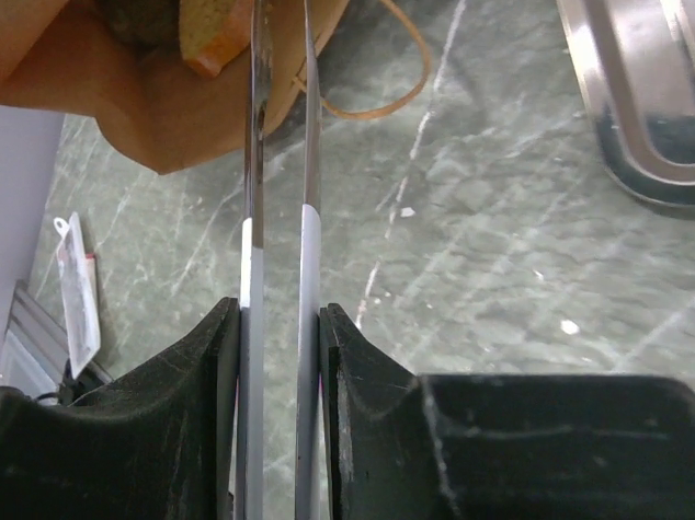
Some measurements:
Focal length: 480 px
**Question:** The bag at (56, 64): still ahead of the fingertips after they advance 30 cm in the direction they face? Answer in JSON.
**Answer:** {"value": false}

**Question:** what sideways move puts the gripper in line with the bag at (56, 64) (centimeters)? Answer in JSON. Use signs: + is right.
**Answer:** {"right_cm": -15.7}

